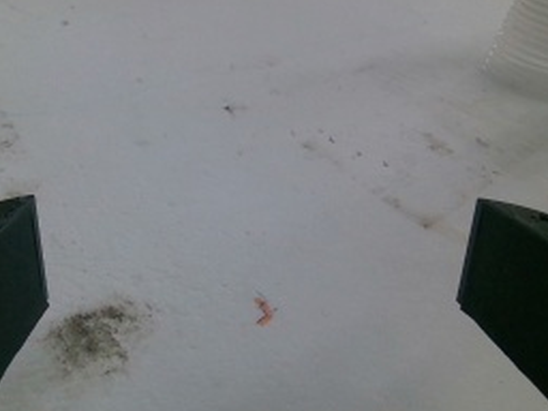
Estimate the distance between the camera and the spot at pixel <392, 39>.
Roughly 434 millimetres

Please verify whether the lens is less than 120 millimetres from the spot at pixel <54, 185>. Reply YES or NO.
NO

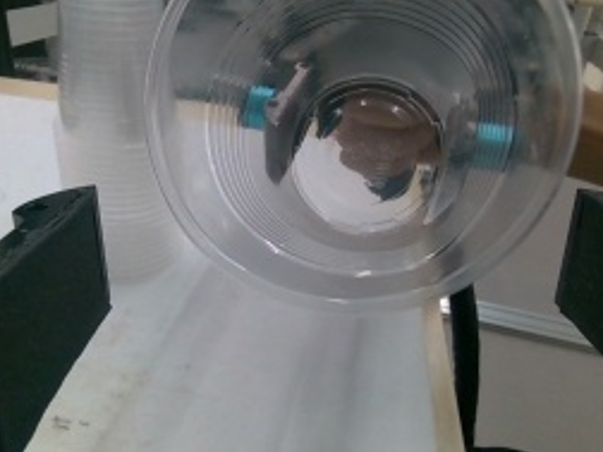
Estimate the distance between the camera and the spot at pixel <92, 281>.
Roughly 92 millimetres

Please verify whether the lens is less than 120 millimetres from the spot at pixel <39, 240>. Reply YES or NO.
YES

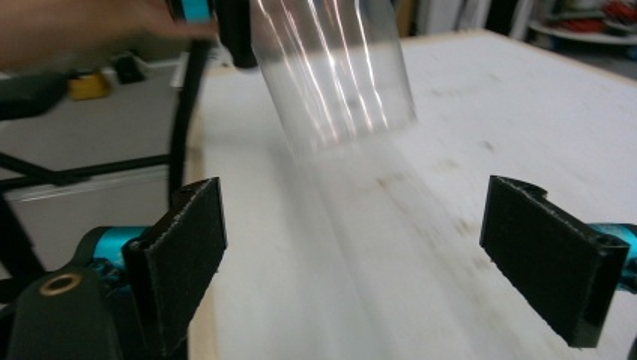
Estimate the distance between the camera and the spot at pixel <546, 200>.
Roughly 79 millimetres

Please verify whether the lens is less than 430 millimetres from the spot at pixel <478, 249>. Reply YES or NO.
YES

